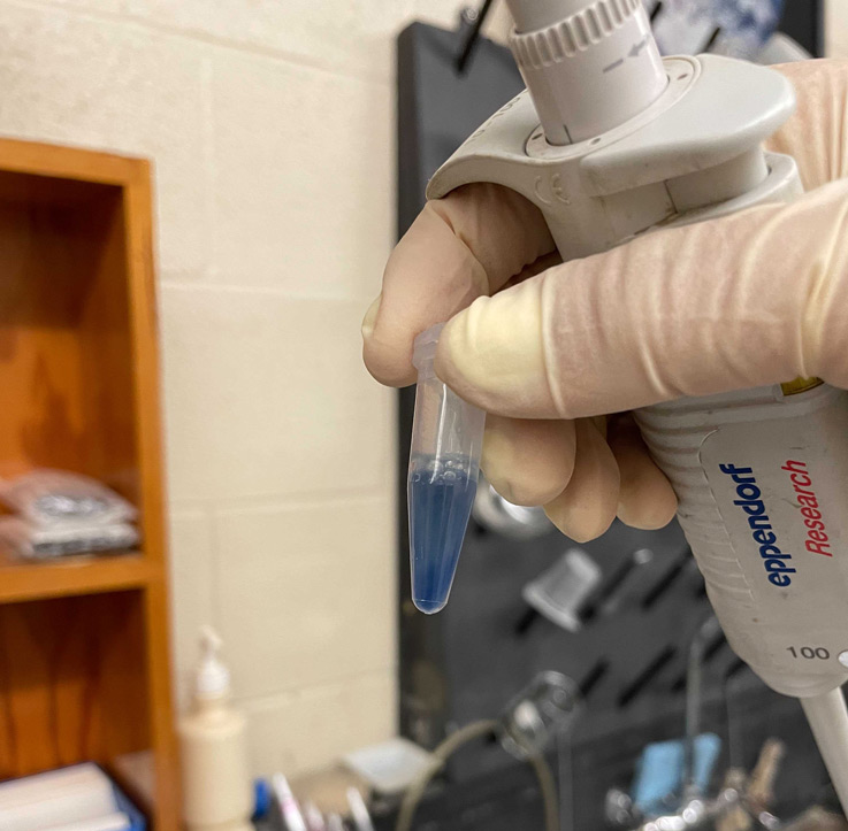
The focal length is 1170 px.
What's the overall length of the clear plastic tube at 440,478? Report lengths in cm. 3.9 cm.
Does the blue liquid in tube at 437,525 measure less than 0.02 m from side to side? Yes.
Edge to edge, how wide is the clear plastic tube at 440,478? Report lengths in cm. 0.9 cm.
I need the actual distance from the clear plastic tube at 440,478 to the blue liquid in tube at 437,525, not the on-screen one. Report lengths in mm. 6 mm.
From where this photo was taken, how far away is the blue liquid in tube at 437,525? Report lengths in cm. 15.8 cm.
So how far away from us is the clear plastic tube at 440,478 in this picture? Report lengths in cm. 15.8 cm.
